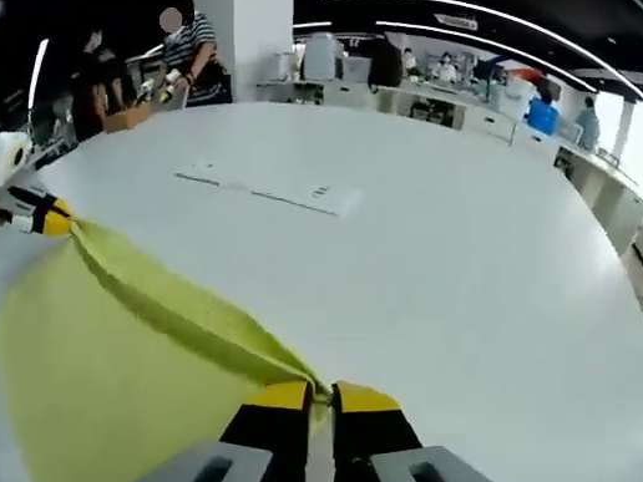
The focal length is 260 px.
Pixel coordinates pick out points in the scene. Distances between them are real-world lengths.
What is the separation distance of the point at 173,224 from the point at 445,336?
0.282m

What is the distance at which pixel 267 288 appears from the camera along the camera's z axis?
19.2cm

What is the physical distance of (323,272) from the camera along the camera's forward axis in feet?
0.672

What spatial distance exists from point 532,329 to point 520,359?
35 mm

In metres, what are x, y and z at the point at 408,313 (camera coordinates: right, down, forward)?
(0.060, 0.050, 0.171)

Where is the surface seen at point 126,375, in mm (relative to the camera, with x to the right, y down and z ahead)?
(-114, 77, 108)

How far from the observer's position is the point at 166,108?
117.0 centimetres

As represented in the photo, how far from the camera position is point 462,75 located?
12.401 ft

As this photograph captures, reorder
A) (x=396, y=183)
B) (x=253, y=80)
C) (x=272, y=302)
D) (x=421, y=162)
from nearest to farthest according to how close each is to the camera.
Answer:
(x=272, y=302) < (x=396, y=183) < (x=421, y=162) < (x=253, y=80)

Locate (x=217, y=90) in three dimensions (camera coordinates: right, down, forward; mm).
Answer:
(-613, -913, 1307)

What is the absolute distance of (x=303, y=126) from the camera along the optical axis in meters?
0.569

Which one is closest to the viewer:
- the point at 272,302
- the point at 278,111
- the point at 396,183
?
the point at 272,302

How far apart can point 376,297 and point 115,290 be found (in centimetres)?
20.5

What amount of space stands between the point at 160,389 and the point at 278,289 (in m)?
0.110

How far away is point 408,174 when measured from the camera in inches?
13.97

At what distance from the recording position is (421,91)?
6.204ft

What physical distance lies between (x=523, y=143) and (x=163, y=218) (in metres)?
2.147

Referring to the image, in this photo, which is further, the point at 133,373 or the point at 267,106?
the point at 267,106

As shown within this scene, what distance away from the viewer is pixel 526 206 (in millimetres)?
308

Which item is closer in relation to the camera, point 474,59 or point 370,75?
point 370,75

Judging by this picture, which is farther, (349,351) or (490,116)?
(490,116)

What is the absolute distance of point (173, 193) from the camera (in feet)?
1.056

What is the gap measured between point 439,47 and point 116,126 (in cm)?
556.1
